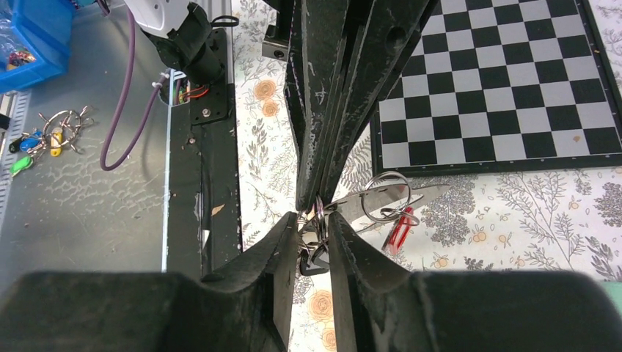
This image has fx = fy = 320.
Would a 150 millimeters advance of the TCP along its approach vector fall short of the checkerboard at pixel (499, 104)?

yes

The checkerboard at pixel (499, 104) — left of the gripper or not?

no

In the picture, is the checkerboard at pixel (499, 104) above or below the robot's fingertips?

above

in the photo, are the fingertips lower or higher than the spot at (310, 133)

lower

